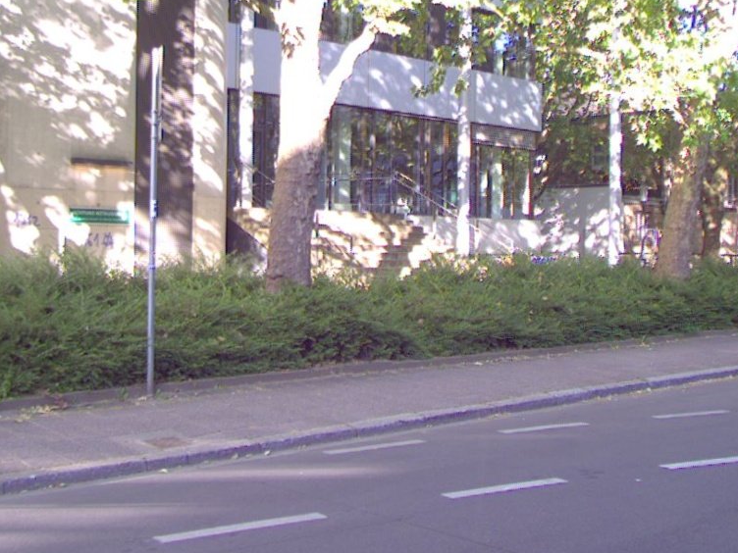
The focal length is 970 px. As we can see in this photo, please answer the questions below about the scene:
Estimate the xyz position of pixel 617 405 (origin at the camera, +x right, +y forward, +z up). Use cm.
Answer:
(252, 1029, -126)

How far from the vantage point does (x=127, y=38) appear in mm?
17956

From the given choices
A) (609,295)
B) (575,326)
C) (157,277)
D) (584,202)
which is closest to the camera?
(157,277)

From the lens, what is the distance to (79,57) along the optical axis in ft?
56.7

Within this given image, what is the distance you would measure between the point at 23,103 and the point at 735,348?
40.2 feet

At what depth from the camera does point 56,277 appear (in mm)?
9914

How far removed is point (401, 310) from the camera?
1285 cm

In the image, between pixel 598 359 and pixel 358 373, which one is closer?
pixel 358 373

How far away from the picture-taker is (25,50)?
650 inches

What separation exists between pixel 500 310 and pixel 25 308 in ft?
21.8

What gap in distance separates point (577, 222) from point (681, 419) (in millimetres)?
36436

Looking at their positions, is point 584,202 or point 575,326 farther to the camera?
point 584,202

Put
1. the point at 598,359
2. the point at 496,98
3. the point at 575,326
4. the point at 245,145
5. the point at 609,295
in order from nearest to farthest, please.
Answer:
the point at 598,359
the point at 575,326
the point at 609,295
the point at 245,145
the point at 496,98

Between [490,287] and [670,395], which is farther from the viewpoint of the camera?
[490,287]

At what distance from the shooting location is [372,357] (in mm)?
11524

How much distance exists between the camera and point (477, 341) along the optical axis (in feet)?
42.6

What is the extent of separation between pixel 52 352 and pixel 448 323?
555cm

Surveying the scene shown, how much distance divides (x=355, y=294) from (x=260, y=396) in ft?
8.94

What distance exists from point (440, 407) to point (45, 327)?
3.81 m

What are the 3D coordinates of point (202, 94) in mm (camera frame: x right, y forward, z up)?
(-3346, 19182, 3513)

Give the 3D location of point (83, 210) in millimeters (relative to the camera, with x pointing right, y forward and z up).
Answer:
(-5251, 17473, 1172)

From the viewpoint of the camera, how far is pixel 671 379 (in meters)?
12.2

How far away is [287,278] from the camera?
11.4 metres
